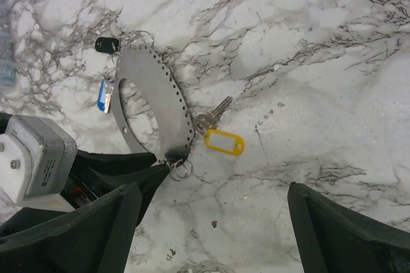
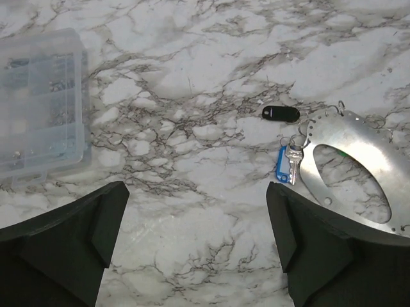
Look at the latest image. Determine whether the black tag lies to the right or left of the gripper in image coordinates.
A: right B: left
A

